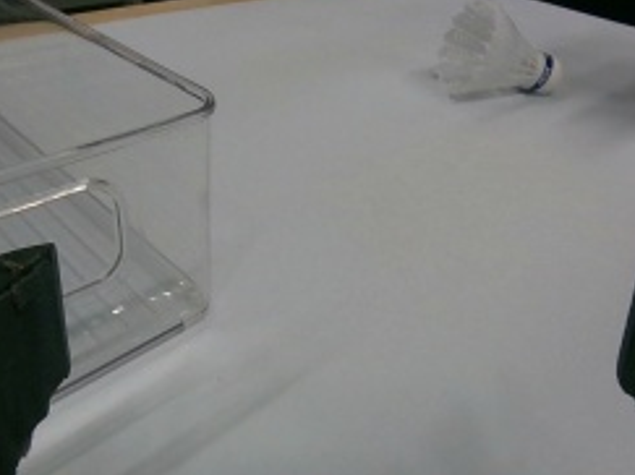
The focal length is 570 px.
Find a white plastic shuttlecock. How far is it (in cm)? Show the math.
Position in the image: (492, 61)
Edges: (462, 96), (521, 34)
Apparent size = sqrt((521 - 462)**2 + (96 - 34)**2) = 86 px
Physical size ~ 5.3 cm
Depth = focal length * physical size / apparent size = 570 * 5.3 / 86 = 35.1 cm
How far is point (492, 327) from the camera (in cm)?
20.8
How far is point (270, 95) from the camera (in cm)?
35.7
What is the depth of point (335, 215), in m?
0.257
